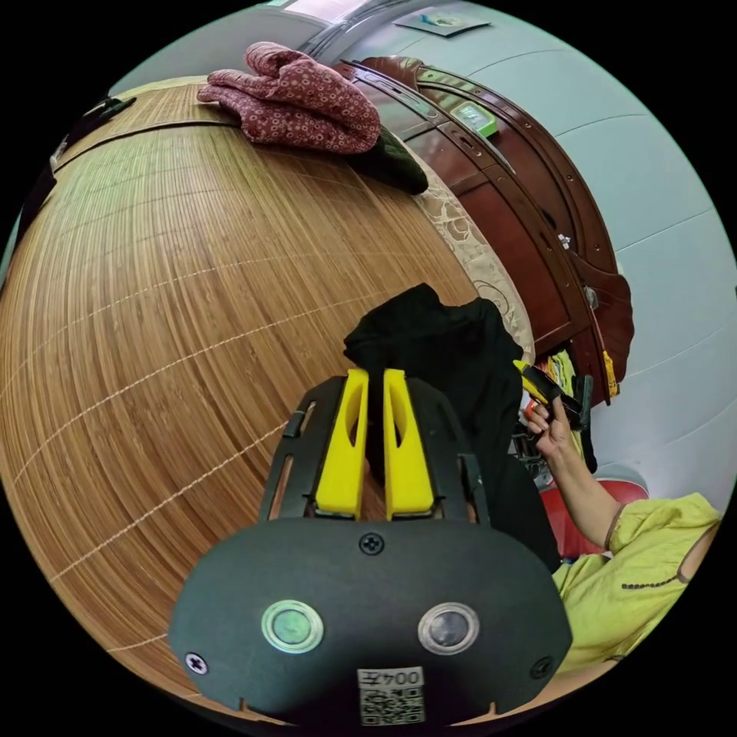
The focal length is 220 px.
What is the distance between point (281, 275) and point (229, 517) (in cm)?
21.1

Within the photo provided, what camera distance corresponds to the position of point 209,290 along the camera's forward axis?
0.143m

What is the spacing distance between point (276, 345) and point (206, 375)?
6.2 cm

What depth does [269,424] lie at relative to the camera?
148 mm

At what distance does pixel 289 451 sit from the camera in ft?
0.248

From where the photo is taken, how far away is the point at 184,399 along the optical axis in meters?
0.114

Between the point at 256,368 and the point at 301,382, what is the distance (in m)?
0.038

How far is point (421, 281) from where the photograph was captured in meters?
0.381

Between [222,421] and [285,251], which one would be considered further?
[285,251]

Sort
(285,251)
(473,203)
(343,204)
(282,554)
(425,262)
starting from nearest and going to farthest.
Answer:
1. (282,554)
2. (285,251)
3. (343,204)
4. (425,262)
5. (473,203)

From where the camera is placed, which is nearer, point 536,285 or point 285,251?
point 285,251

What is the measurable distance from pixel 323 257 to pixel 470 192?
0.838 meters

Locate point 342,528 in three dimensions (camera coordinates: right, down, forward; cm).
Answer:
(-0.7, 4.1, 4.9)

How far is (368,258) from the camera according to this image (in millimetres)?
297

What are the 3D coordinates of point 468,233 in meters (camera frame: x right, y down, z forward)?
(0.347, -0.498, 0.626)

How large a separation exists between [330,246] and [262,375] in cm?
19.7

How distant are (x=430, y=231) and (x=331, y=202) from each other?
389 mm

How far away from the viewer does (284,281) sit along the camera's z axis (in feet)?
0.634

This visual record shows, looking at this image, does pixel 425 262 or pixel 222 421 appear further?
pixel 425 262

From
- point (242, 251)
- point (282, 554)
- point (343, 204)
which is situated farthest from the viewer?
point (343, 204)

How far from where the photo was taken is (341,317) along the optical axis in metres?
0.226

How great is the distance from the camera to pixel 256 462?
133mm

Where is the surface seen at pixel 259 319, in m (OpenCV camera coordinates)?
(-0.094, -0.047, 0.166)
